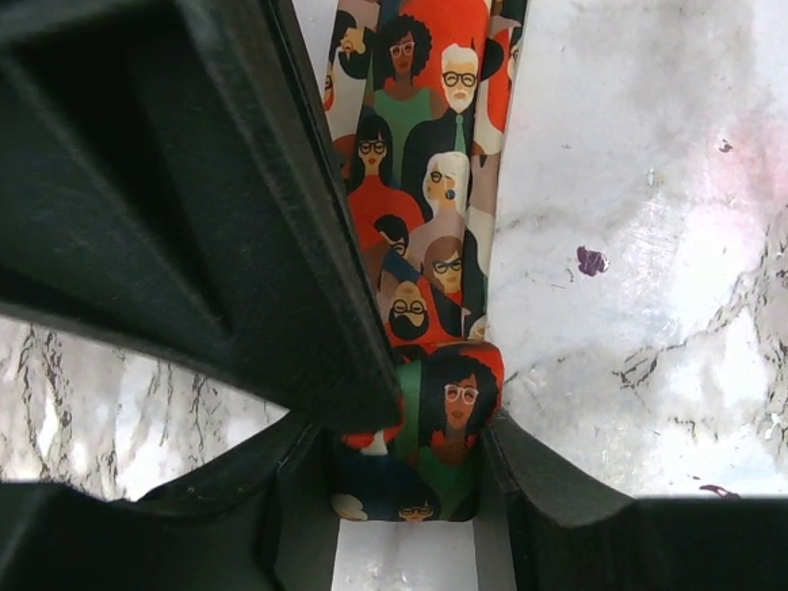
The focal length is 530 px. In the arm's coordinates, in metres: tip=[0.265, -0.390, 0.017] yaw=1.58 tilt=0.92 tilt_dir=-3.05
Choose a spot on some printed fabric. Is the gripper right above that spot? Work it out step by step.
Printed fabric: pixel (419, 84)
Going straight down, the gripper lands at: (407, 398)
Offset right in the picture ≈ 0.005 m
Offset up in the picture ≈ 0.084 m
Picture right, in the arm's axes = (cos(yaw), sin(yaw)) = (cos(1.58), sin(1.58)) = (-0.009, 1.000)
Picture up, in the arm's axes = (-sin(yaw), cos(yaw)) = (-1.000, -0.009)
Move = offset right × picture right + offset up × picture up = 0.005 × (-0.009, 1.000) + 0.084 × (-1.000, -0.009) = (-0.084, 0.004) m
Target = tip + move = (0.265, -0.390) + (-0.084, 0.004) = (0.181, -0.386) m
Length of the move = √((-0.084)² + 0.004²) = 0.084 m
Lined up (within 0.02 m)? 0.084 ≥ 0.02, so no
